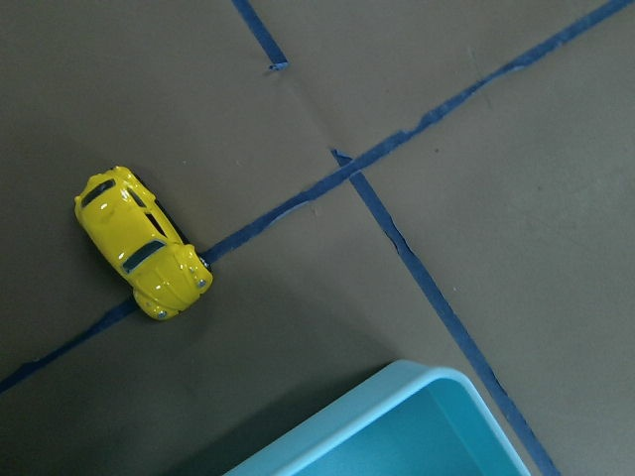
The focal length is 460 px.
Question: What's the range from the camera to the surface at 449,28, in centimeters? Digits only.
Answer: 33.1

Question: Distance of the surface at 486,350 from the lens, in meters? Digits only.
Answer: 0.303

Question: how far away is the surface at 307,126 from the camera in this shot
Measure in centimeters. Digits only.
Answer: 32.3

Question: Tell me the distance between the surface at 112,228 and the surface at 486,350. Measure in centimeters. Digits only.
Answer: 25.1

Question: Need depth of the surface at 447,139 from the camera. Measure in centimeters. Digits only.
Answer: 32.0

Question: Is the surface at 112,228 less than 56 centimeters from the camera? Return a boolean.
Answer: True

